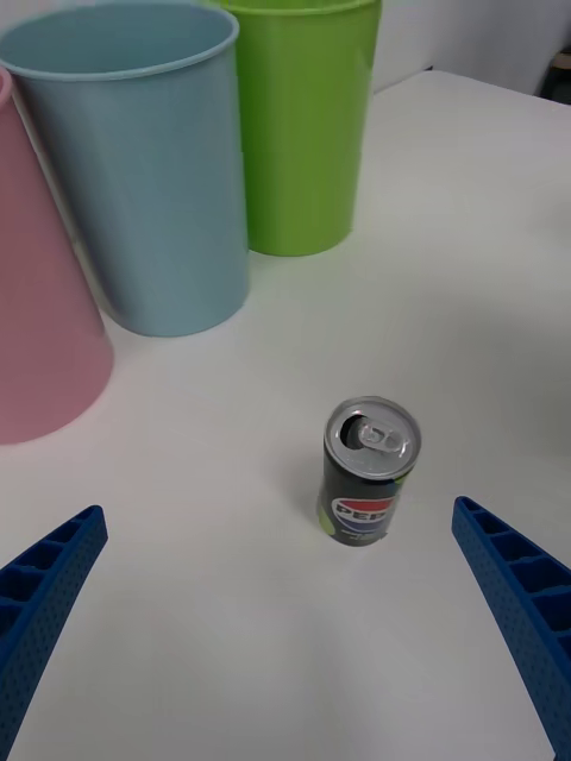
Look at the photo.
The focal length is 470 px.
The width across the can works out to 4.4 cm.
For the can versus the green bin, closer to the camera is the can.
